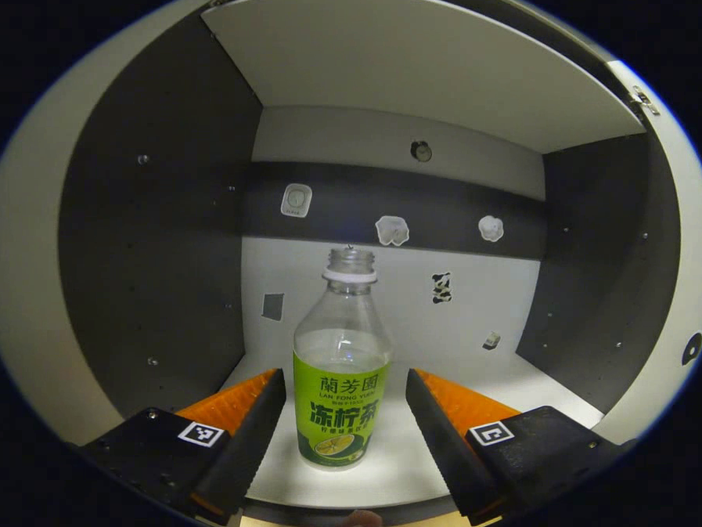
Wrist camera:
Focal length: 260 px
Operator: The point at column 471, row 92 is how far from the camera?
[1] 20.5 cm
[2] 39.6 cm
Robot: 1
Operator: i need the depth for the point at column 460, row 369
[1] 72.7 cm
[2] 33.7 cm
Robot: 2
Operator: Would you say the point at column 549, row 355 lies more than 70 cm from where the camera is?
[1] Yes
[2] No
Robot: 2
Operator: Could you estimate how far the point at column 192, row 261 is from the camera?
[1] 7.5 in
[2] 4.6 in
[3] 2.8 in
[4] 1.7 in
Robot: 1
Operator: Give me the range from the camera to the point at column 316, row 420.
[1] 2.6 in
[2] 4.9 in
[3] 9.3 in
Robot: 2
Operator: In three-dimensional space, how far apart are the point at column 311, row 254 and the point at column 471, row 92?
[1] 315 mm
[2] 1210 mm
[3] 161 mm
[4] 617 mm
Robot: 1
